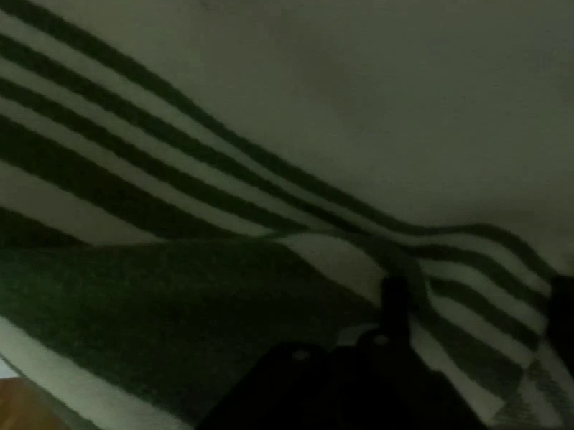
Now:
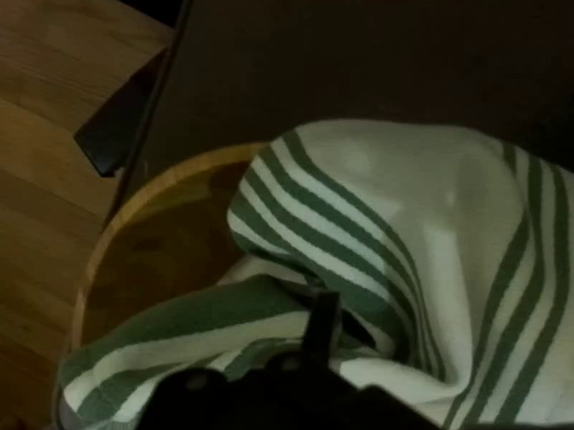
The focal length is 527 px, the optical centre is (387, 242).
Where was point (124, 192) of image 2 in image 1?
out of view
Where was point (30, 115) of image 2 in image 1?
out of view
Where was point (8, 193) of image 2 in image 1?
out of view
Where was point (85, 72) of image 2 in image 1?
out of view
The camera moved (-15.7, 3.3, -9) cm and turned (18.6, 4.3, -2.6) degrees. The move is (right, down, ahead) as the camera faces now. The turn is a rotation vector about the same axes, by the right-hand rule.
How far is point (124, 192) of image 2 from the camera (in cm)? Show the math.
Same point in image 1: out of view, so can't triangulate
Estimated depth ≈ 43.5 cm
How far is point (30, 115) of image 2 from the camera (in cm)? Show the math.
Same point in image 1: out of view, so can't triangulate
Estimated depth ≈ 91.6 cm
